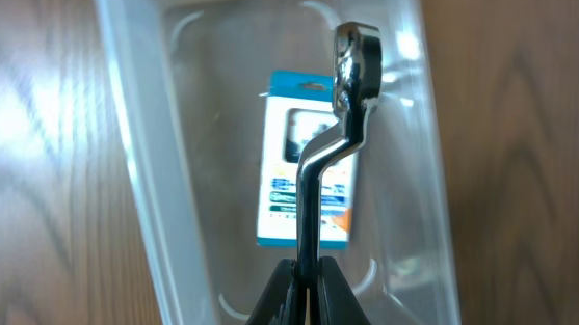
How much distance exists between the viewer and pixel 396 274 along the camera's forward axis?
1.059ft

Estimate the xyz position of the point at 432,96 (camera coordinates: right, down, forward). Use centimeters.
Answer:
(13.8, -6.4, 32.0)

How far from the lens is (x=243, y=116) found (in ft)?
0.976

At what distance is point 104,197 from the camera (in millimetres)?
286

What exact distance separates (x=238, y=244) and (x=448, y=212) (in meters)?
0.205

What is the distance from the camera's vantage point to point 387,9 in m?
0.310

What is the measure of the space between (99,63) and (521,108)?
0.397m

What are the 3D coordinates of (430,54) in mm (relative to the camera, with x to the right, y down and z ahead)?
(136, -104, 318)

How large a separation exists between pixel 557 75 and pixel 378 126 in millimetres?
203

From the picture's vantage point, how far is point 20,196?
10.92 inches

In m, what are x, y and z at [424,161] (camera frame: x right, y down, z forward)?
(0.131, -0.001, 0.321)

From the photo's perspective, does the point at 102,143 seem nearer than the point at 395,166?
Yes

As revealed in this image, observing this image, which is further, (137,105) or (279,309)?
(137,105)

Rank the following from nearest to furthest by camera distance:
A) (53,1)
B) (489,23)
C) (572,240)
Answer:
1. (53,1)
2. (489,23)
3. (572,240)

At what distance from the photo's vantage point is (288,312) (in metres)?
0.063

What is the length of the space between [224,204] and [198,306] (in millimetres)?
94

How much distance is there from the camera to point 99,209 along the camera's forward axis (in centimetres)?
28.6

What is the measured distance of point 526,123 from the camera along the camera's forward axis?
0.334m

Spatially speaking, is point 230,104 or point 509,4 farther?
point 509,4

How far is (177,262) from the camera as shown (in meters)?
0.296

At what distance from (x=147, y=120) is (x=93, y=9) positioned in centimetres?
9.9

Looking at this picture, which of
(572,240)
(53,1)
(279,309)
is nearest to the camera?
(279,309)

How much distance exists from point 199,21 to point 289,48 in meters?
0.080
